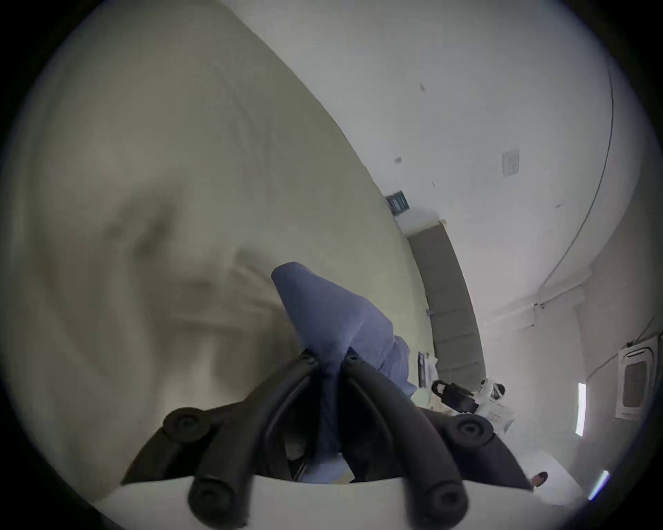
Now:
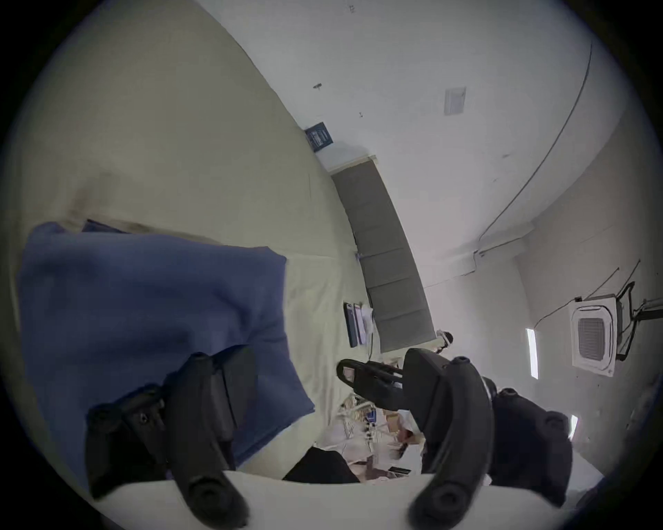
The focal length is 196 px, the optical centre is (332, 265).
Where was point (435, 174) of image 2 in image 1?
[497, 232]
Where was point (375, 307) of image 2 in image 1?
[439, 358]
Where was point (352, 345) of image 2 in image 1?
[420, 386]
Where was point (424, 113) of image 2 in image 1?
[486, 179]
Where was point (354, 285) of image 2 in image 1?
[425, 339]
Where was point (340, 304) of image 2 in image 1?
[416, 353]
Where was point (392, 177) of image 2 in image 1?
[458, 236]
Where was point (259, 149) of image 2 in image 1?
[374, 238]
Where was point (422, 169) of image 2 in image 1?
[485, 228]
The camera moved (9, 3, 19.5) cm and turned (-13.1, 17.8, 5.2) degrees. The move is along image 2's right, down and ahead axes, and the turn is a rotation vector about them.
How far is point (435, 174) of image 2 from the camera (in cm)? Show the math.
Same point in image 1: (497, 232)
Lens distortion: too large to triangulate
Depth ≈ 150.2 cm
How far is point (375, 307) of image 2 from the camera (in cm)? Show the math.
Same point in image 1: (439, 358)
Lens distortion: too large to triangulate
Depth ≈ 91.4 cm
